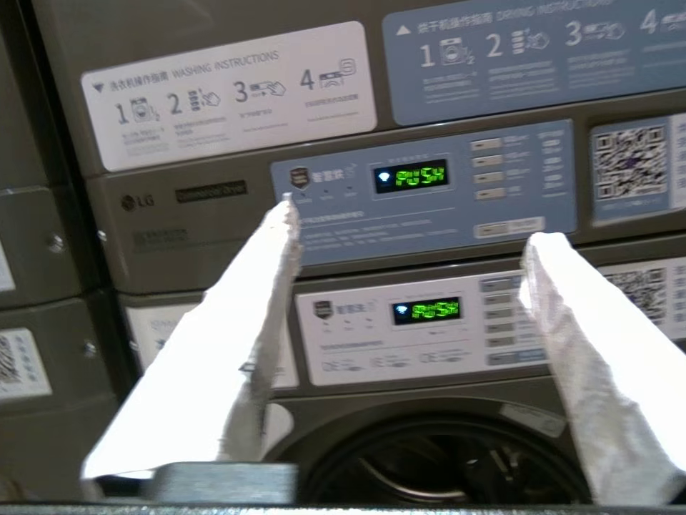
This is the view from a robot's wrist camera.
Q1. how far between the spot at pixel (647, 131) and the spot at pixel (446, 215)
Report lengths in millimeters.
A1. About 189 mm.

Q2. Tell me the distance from the camera to the spot at pixel (435, 342). Report lengths in millimeters.
A2. About 462 mm.

Q3. From the camera, how far is the spot at pixel (385, 241), in millimeters?
A3. About 443 mm.

Q4. Is the spot at pixel (647, 131) or the spot at pixel (515, 490) the nearer one?
A4. The spot at pixel (647, 131).

Q5. For this image, determine the depth of the spot at pixel (272, 124). Report lengths in millimeters.
A5. About 429 mm.

